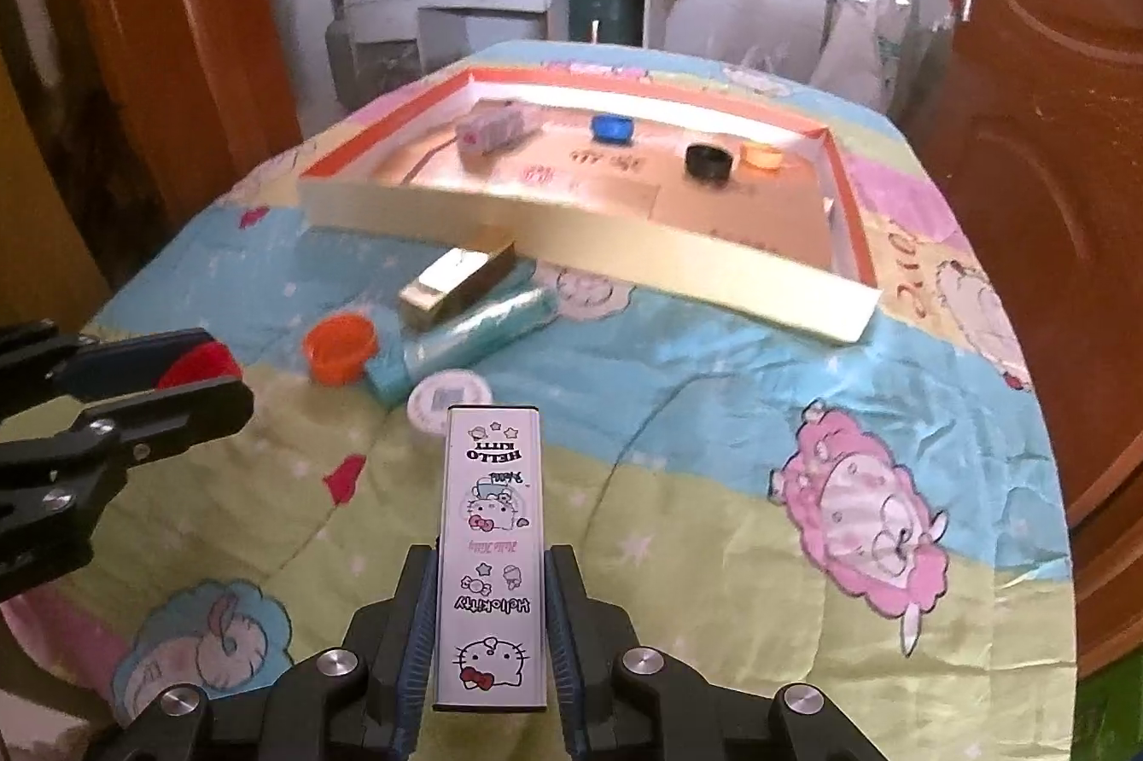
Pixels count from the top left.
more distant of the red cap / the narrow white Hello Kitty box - The red cap
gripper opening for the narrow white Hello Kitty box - 0.024 m
